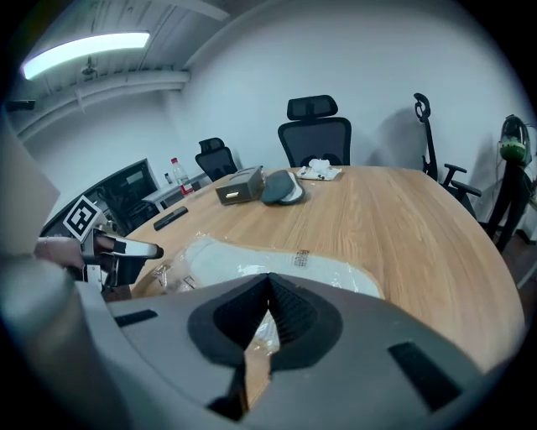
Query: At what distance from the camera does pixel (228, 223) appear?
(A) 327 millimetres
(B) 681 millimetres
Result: (A)
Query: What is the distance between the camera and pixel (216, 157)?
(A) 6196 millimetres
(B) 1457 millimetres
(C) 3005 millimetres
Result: (B)
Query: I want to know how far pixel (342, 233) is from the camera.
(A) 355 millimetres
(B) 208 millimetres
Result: (B)
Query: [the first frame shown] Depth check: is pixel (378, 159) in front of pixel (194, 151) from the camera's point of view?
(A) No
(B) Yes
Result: (B)
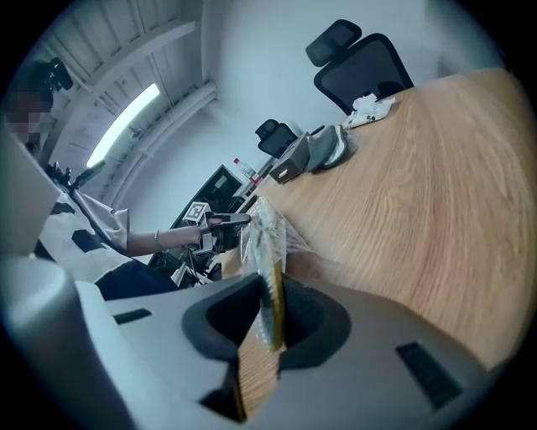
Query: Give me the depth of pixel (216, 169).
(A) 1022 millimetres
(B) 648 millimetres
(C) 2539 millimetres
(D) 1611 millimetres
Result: (C)
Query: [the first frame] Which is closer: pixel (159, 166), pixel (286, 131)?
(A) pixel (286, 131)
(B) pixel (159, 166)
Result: (A)
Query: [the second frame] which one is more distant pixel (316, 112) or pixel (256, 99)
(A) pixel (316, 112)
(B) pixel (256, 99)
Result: (B)
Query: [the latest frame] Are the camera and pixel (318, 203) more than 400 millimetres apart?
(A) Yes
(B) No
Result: (B)
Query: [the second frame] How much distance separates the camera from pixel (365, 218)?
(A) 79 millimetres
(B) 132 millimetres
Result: (B)
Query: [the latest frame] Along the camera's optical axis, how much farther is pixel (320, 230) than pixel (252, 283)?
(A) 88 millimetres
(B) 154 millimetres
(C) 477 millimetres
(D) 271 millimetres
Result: (A)
